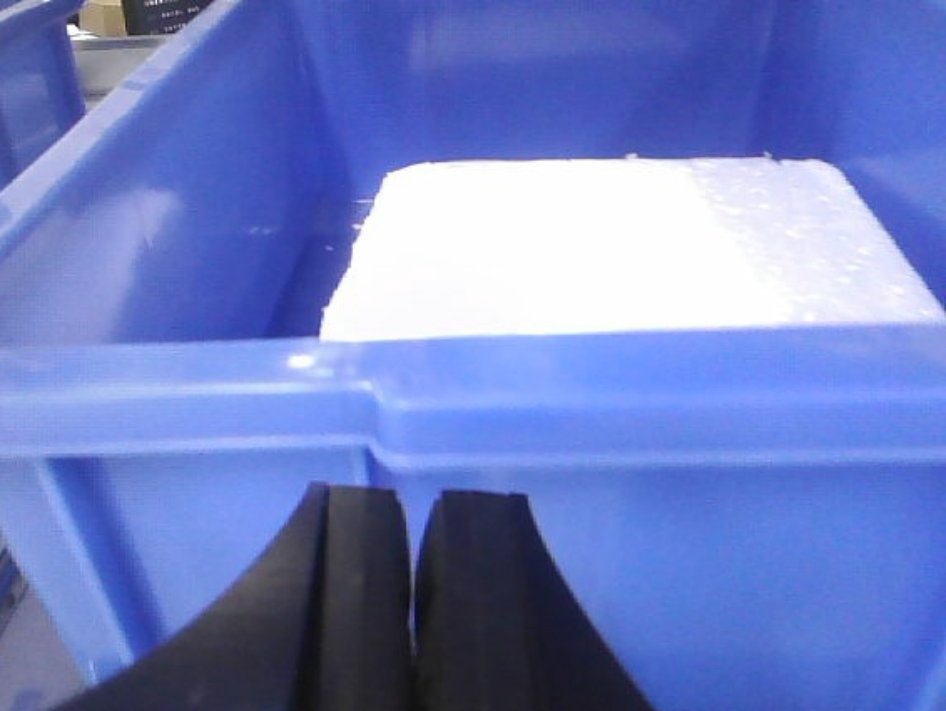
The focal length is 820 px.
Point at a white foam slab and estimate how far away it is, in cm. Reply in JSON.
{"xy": [612, 251], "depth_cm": 38.6}
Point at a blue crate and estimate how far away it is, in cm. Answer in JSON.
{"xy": [545, 420], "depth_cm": 15.1}
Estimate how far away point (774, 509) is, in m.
0.18
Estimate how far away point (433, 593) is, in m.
0.10
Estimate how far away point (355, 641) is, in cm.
8.7
